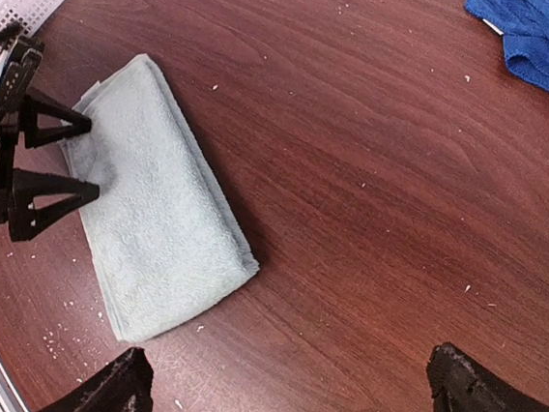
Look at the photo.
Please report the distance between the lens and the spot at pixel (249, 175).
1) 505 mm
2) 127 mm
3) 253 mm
3
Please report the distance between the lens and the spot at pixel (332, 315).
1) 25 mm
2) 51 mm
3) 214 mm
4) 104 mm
3
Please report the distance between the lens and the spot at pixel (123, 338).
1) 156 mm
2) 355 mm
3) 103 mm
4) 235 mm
4
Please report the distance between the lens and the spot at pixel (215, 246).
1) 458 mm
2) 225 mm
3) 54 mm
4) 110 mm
2
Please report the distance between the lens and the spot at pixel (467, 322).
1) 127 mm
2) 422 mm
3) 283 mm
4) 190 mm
4
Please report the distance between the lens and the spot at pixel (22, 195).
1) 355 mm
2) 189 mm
2
